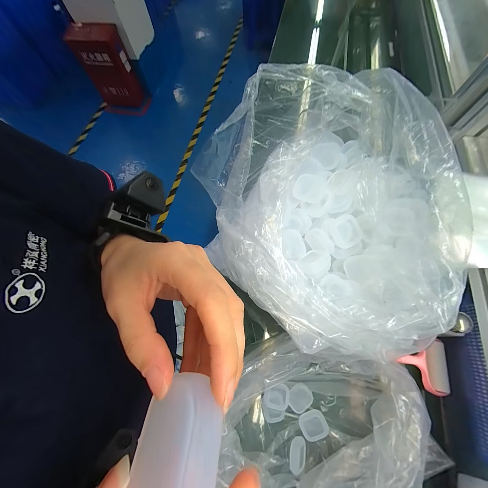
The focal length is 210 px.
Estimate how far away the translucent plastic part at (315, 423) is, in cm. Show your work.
Opposite edges: (308, 411), (320, 439)
True span ≈ 6.7 cm
Span in pixels = √((320 - 308)² + (439 - 411)²) = 30 px
Depth = focal length · true span / span in pixels = 210 · 6.7 / 30 = 46.9 cm
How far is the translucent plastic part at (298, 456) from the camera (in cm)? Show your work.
Opposite edges: (298, 436), (297, 476)
True span ≈ 8.2 cm
Span in pixels = √((298 - 297)² + (476 - 436)²) = 40 px
Depth = focal length · true span / span in pixels = 210 · 8.2 / 40 = 43.0 cm
